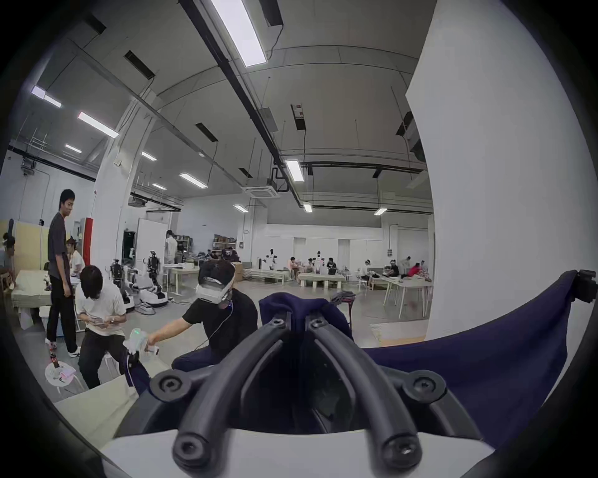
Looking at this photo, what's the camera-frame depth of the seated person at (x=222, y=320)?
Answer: 1.0 m
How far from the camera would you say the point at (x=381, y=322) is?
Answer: 3.2 m
